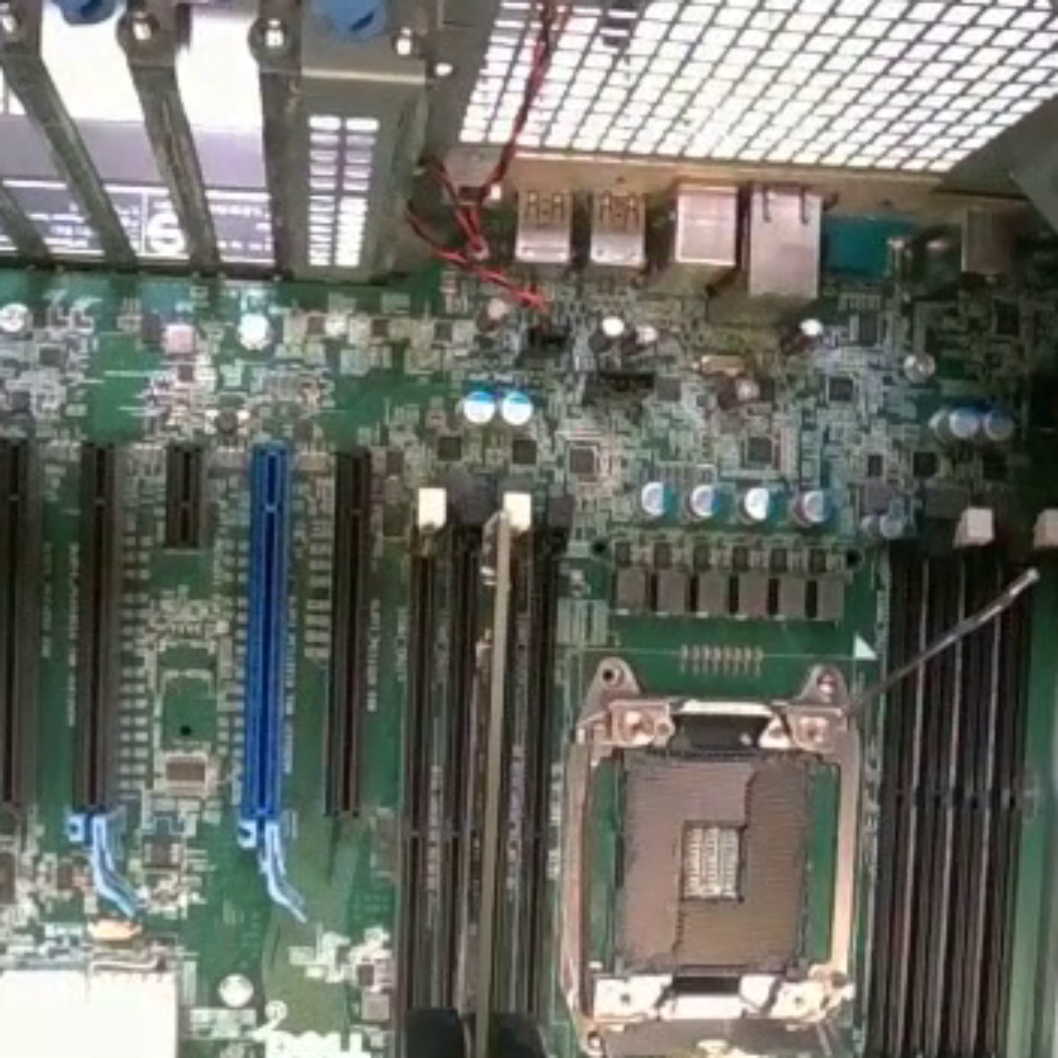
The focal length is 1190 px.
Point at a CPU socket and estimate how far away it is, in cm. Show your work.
Location: (697, 836)
Edge pixels: (703, 1021), (716, 699)
Size in pixels = sqrt((716 - 703)^2 + (1021 - 699)^2) = 322 px
True size: about 8.3 cm
Depth = focal length * true size / size in pixels = 1190 * 8.3 / 322 = 30.7 cm
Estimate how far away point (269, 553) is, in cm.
28.7
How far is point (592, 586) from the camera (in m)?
0.30
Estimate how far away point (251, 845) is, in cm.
28.2
